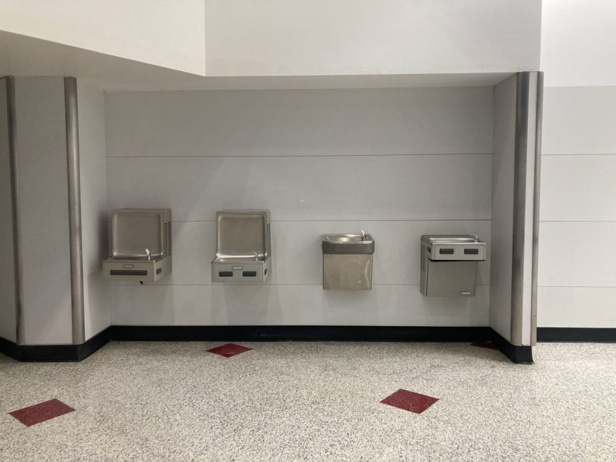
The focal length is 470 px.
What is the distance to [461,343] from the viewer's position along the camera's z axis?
12.2 ft

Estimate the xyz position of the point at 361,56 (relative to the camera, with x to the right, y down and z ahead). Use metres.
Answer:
(0.36, -1.17, 3.15)

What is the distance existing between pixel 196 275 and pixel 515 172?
2512mm

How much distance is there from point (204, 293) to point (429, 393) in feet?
6.32

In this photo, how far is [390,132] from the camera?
3691 millimetres

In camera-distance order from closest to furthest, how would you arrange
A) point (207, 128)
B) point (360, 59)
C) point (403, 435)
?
point (403, 435) → point (360, 59) → point (207, 128)

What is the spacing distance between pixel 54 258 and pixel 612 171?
4195 mm

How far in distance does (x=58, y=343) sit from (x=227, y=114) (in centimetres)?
209

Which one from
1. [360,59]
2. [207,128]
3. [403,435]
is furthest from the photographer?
[207,128]

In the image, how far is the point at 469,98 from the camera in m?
3.64

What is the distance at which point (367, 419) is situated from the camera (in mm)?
2414

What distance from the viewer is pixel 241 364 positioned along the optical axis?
326cm

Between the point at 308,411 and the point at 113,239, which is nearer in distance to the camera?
the point at 308,411

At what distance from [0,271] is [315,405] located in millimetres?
2489

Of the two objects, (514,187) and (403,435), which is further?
(514,187)

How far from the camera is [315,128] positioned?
371cm

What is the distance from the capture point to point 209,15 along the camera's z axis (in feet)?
10.3

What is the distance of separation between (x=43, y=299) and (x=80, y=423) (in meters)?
1.25

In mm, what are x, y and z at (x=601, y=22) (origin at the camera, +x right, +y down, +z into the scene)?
(2244, -1595, 3596)

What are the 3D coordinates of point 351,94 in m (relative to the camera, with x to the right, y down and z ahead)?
(0.34, -1.07, 3.67)

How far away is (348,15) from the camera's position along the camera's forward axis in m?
3.11

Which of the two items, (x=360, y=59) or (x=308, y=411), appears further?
(x=360, y=59)

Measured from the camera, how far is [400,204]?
3.73m
